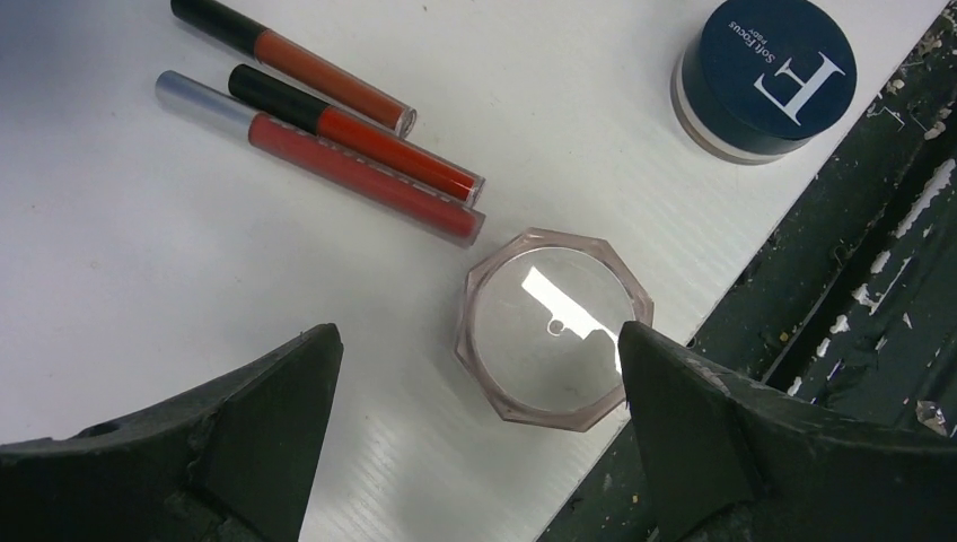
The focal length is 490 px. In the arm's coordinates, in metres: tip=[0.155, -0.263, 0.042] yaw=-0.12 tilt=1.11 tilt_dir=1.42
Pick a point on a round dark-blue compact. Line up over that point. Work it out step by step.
Round dark-blue compact: pixel (773, 73)
Where the gripper would land: (478, 336)
Gap right in the image ≈ 0.114 m
Gap up in the image ≈ 0.100 m
Image right, in the arm's axes = (cos(yaw), sin(yaw)) = (cos(-0.12), sin(-0.12)) = (0.993, -0.120)
Image up, in the arm's axes = (-sin(yaw), cos(yaw)) = (0.120, 0.993)
Move = gap right × image right + gap up × image up = 0.114 × (0.993, -0.120) + 0.100 × (0.120, 0.993) = (0.125, 0.086) m
Goal = tip + move = (0.155, -0.263) + (0.125, 0.086) = (0.280, -0.177) m
Distance to move = √(0.125² + 0.086²) = 0.152 m
Lined up before the move (within 0.02 m)? 0.152 ≥ 0.02, so no
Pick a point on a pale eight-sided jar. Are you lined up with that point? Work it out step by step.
Pale eight-sided jar: pixel (552, 326)
Where the gripper would land: (478, 336)
Gap right in the image ≈ 0.025 m
Gap up in the image ≈ 0.004 m
Image right, in the arm's axes = (cos(yaw), sin(yaw)) = (cos(-0.12), sin(-0.12)) = (0.993, -0.120)
Image up, in the arm's axes = (-sin(yaw), cos(yaw)) = (0.120, 0.993)
Move = gap right × image right + gap up × image up = 0.025 × (0.993, -0.120) + 0.004 × (0.120, 0.993) = (0.025, 0.001) m
Goal = tip + move = (0.155, -0.263) + (0.025, 0.001) = (0.180, -0.262) m
Distance to move = √(0.025² + 0.001²) = 0.025 m
Lined up (within 0.02 m)? 0.025 ≥ 0.02, so no
